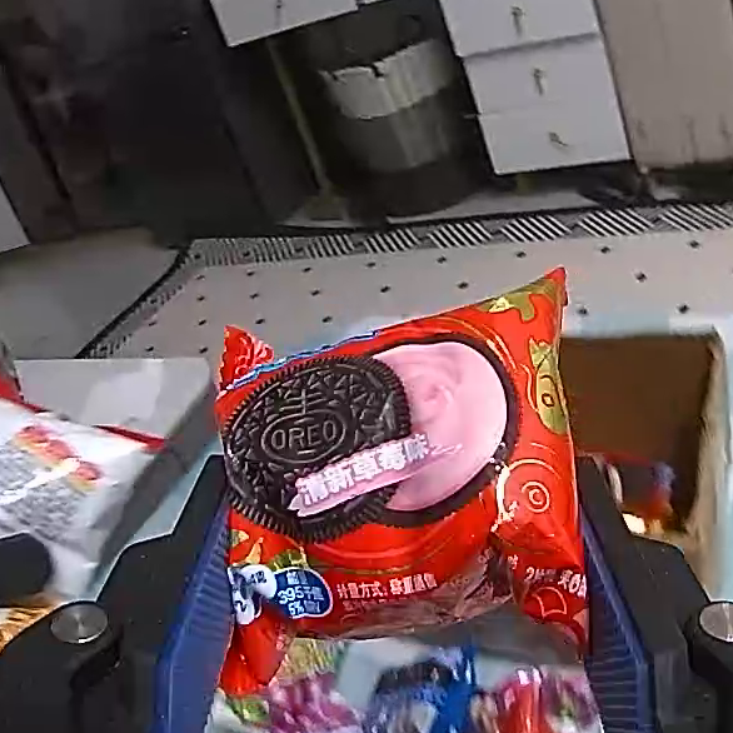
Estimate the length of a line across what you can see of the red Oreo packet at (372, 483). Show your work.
Actual size ≈ 4.8 cm
Endpoints: (230, 494), (572, 469)
Size in pixels = √((572 - 230)² + (494 - 469)²) = 343 px
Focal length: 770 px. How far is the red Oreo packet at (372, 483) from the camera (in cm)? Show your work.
Depth = focal length × actual size / size in pixels = 770 × 4.8 / 343 = 10.8 cm
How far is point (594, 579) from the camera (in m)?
0.091
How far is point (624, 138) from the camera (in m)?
1.860
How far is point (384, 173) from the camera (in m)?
2.219
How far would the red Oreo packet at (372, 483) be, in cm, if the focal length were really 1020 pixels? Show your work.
Depth = focal length × actual size / size in pixels = 1020 × 4.8 / 343 = 14.3 cm
